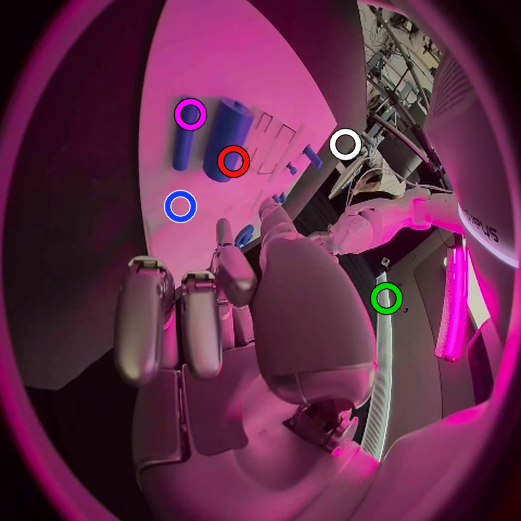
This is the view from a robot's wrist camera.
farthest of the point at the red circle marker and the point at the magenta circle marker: point at the red circle marker
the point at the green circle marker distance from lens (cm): 188.3
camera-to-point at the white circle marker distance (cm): 44.6
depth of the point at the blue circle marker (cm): 16.0
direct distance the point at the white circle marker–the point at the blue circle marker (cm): 61.4
